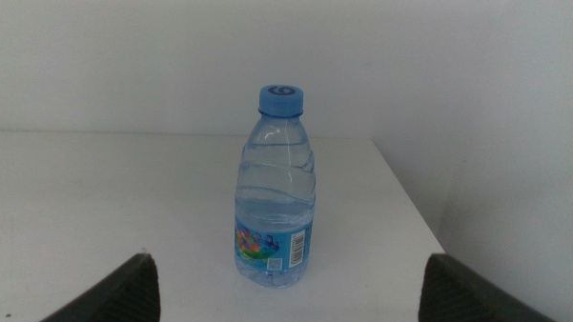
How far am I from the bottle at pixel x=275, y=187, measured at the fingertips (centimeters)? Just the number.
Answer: 20.7
